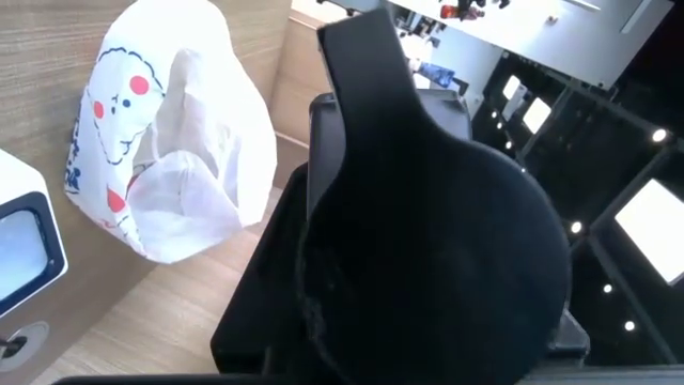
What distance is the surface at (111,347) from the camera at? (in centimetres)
Depth: 46.4 centimetres.
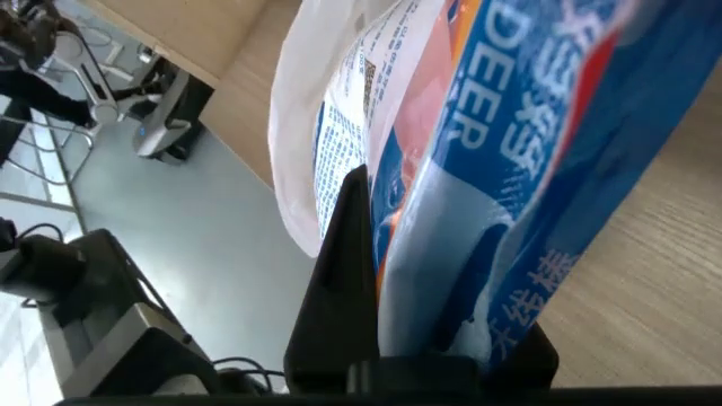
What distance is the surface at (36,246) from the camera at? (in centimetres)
Depth: 47.1 centimetres.
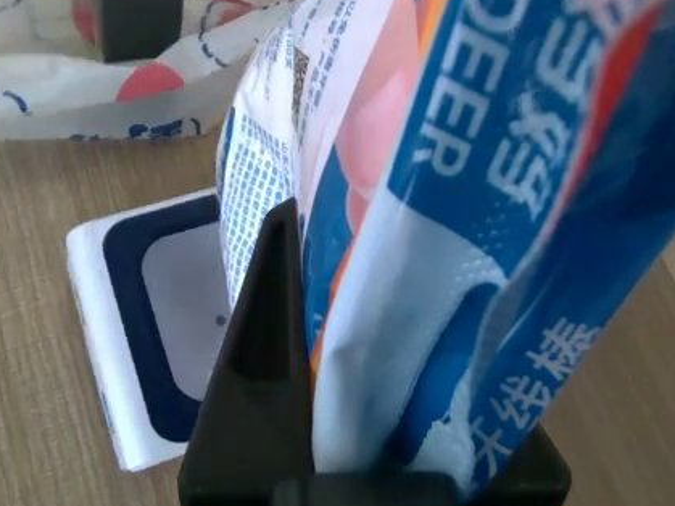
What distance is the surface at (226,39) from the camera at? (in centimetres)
Depth: 25.9 centimetres.
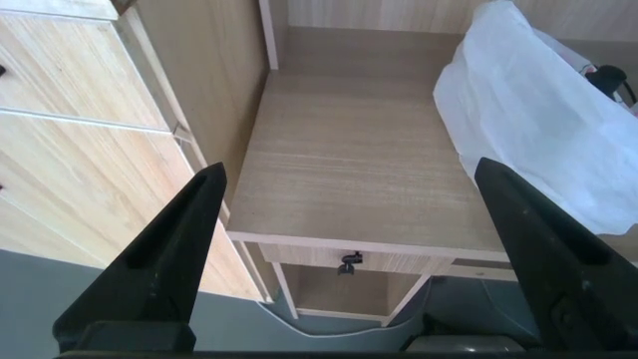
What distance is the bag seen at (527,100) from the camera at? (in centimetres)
Depth: 35.5 centimetres.
